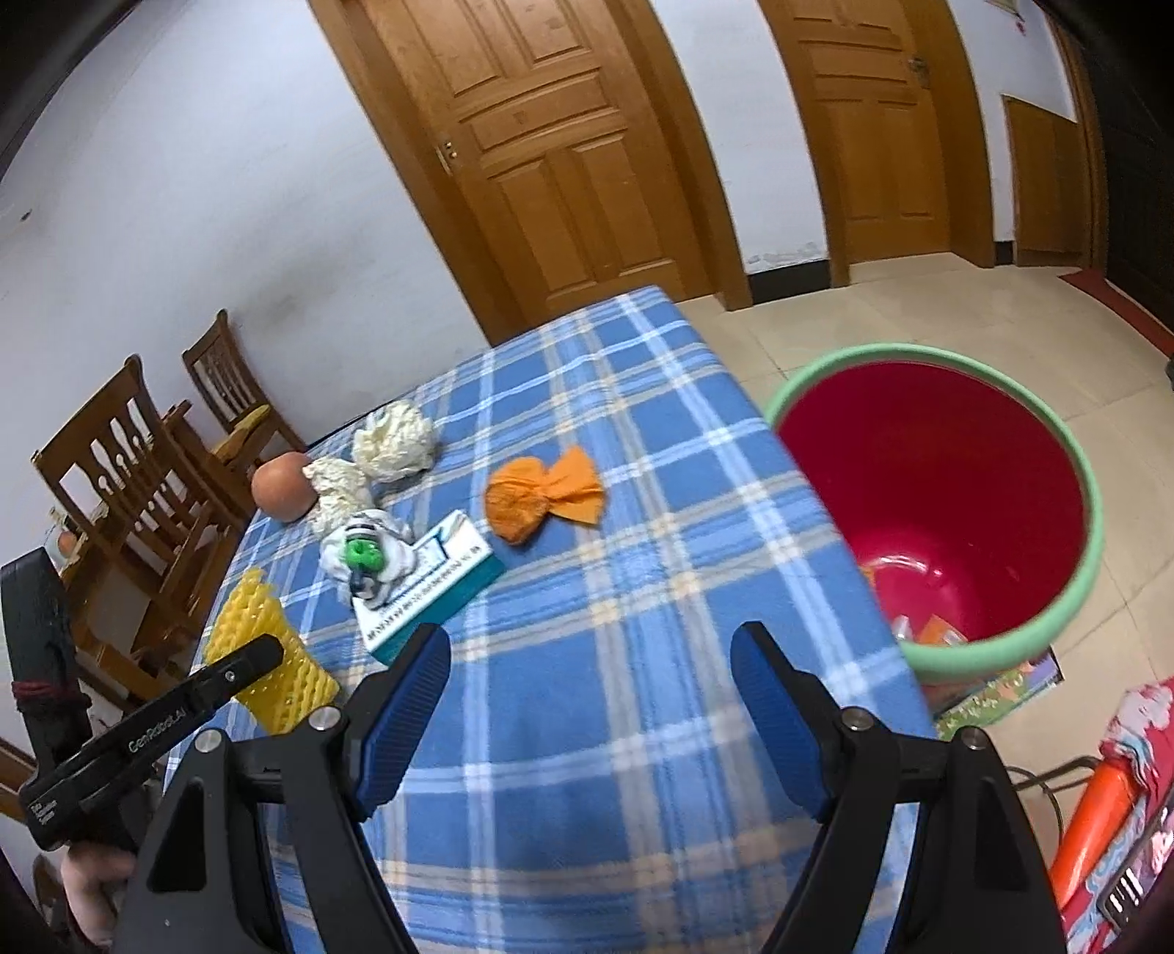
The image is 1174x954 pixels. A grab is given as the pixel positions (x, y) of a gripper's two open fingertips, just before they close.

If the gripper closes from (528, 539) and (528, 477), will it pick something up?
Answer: No

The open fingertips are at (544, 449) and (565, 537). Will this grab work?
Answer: Yes

